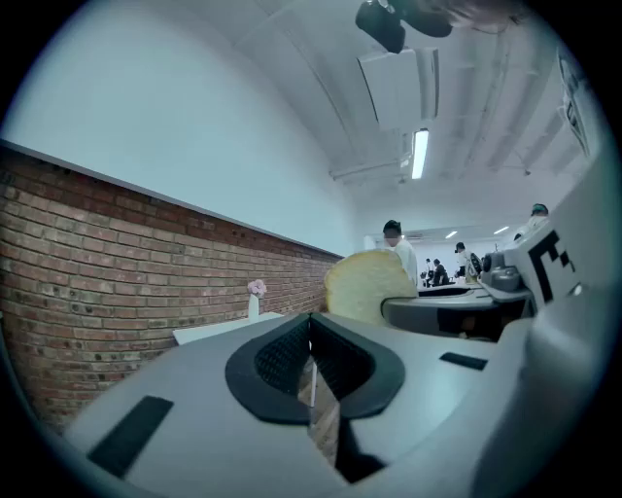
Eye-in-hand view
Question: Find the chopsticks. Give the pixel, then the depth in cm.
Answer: not in this picture

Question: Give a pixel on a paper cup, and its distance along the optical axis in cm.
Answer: not visible

Question: At which pixel can you see the bread, and how far away, in cm?
Answer: x=367, y=285, 16 centimetres

